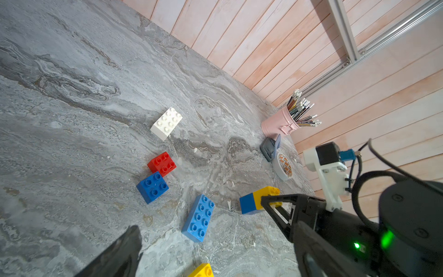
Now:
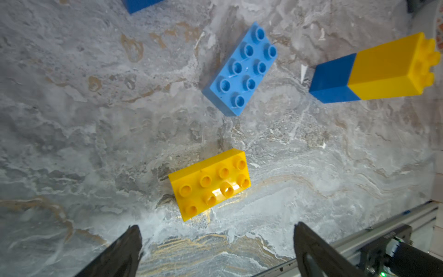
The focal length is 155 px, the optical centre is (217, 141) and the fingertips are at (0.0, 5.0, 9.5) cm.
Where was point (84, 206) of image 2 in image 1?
out of view
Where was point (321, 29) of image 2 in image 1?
[231, 181]
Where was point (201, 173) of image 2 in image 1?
out of view
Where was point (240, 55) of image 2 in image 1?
[199, 210]
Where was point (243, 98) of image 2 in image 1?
[204, 231]
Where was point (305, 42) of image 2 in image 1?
[226, 190]
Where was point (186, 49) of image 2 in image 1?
[172, 212]
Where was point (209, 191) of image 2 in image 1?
out of view
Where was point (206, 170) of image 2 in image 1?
out of view
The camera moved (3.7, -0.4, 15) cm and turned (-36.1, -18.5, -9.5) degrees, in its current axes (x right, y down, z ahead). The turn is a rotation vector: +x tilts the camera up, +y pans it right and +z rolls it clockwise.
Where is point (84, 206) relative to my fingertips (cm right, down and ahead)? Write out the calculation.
Same point in image 1: out of view, so can't triangulate
Estimated depth ~ 10.6 cm
Right of the camera ~ -9.1 cm
Down from the camera ~ 4.2 cm
Offset = (right, down, depth) - fingertips = (-9.1, 4.2, 10.6) - (0.0, 5.0, 9.5) = (-9.1, -0.8, 1.1) cm
If I closed now, would that point be between the fingertips? no
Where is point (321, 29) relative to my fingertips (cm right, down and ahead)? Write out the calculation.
Same point in image 1: (231, 181)
Lens distortion: small, but non-square pixels can throw off triangulation
Estimated depth ~ 17.6 cm
Right of the camera ~ 11.9 cm
Down from the camera ~ -12.0 cm
Offset = (right, down, depth) - fingertips = (11.9, -12.0, 17.6) - (0.0, 5.0, 9.5) = (11.9, -17.0, 8.1) cm
If I closed now, would that point be between the fingertips? no
